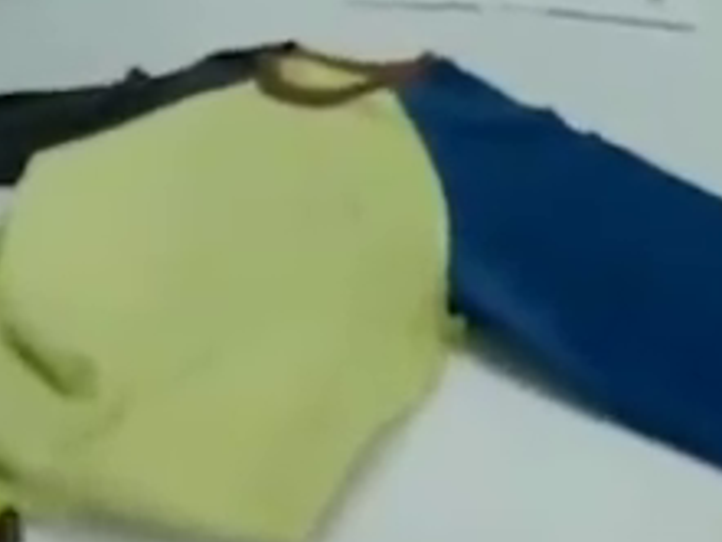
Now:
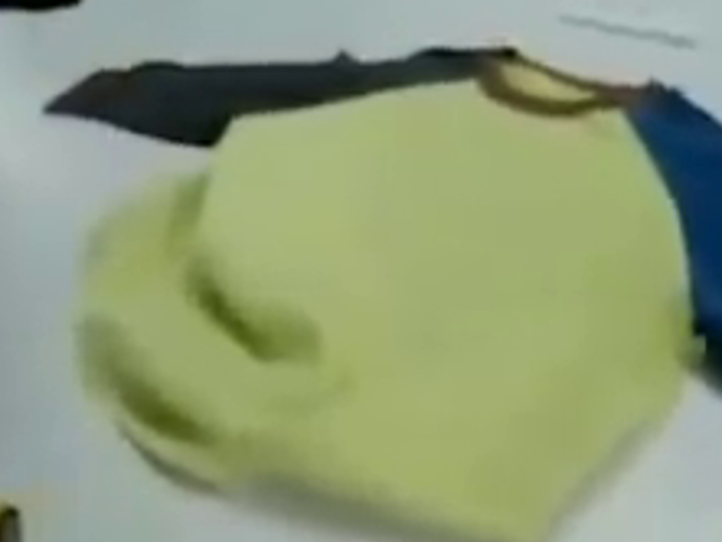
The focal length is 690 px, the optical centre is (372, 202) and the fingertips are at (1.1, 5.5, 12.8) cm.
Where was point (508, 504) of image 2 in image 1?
[275, 506]
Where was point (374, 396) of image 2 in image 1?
[150, 419]
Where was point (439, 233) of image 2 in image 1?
[213, 244]
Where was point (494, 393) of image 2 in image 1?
[258, 399]
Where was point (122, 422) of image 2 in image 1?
out of view
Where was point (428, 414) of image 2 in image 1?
[193, 429]
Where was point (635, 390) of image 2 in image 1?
[396, 376]
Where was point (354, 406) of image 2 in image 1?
[130, 432]
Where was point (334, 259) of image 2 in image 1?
[119, 285]
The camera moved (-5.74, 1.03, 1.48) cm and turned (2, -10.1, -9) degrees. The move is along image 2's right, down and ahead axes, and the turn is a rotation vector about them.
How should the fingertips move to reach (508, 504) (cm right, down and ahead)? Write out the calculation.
Match in image 1: (275, 506)
Lens distortion: too large to triangulate
Estimated depth: about 21.7 cm
Right of the camera: about 4.6 cm
Down from the camera: about 10.3 cm
From the fingertips = (right, down, depth) - fingertips = (4.6, 10.3, 21.7) - (1.1, 5.5, 12.8) = (3.5, 4.8, 8.9) cm
Would closing now pinch that exact spot? no
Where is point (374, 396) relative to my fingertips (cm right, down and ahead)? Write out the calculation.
Match in image 1: (150, 419)
Lens distortion: too large to triangulate
Estimated depth: about 24.2 cm
Right of the camera: about 0.1 cm
Down from the camera: about 7.0 cm
From the fingertips = (right, down, depth) - fingertips = (0.1, 7.0, 24.2) - (1.1, 5.5, 12.8) = (-1.0, 1.5, 11.4) cm
Would closing now pinch that exact spot? no
